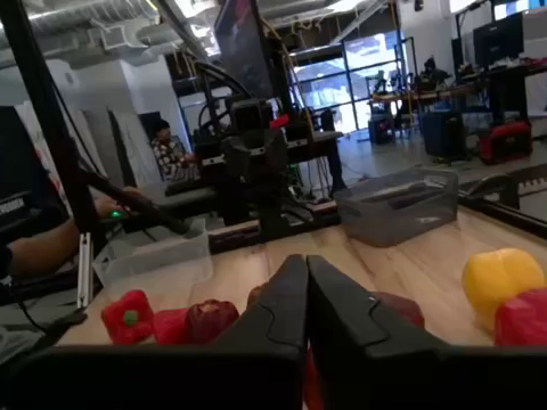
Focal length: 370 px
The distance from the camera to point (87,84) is 5.03 m.
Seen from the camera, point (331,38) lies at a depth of 5.49 m.
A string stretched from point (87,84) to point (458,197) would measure 5.47 m.
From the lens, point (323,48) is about 5.39 m away.
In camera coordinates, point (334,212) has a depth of 0.80 m.
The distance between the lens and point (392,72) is 5.45 m.
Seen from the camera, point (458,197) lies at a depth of 0.68 m.
